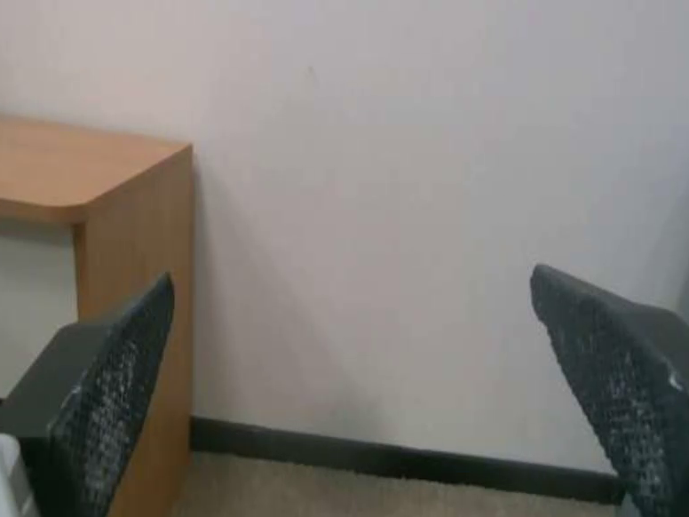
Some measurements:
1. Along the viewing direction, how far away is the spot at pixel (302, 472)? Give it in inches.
Looks like 31.9 inches.
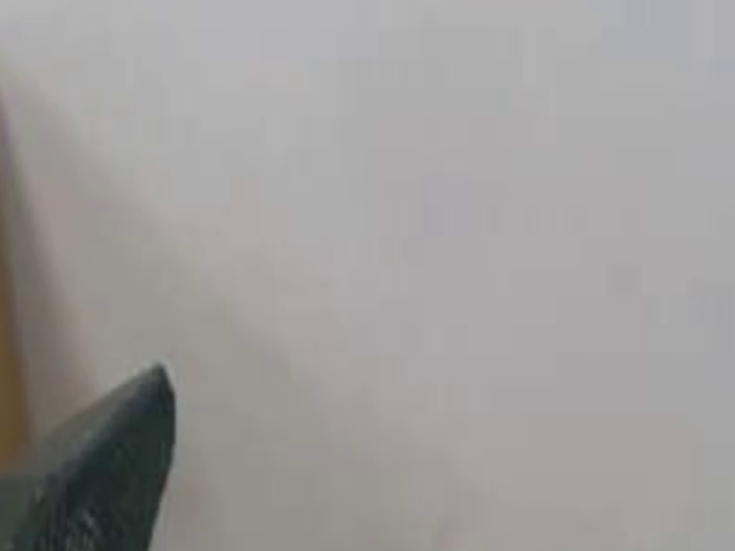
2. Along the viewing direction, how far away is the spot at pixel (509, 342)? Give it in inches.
Looks like 29.3 inches.
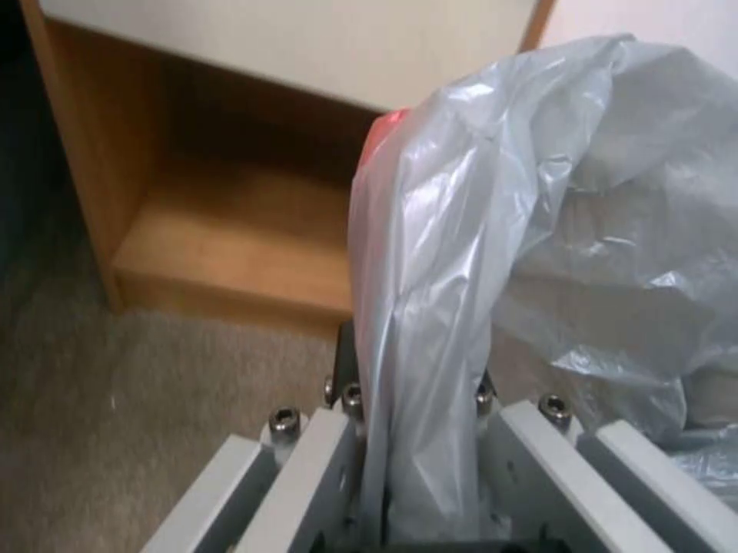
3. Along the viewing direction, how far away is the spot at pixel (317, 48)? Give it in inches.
Looks like 12.1 inches.
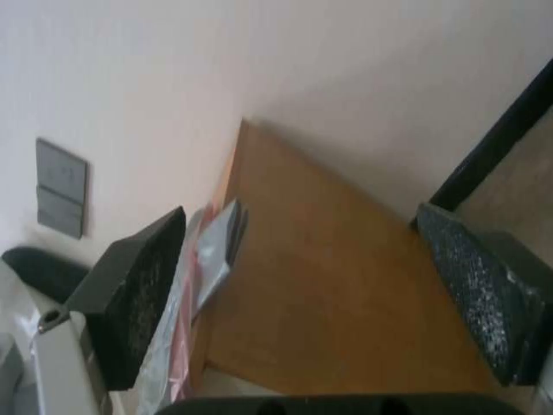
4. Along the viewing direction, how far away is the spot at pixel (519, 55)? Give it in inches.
Looks like 16.8 inches.
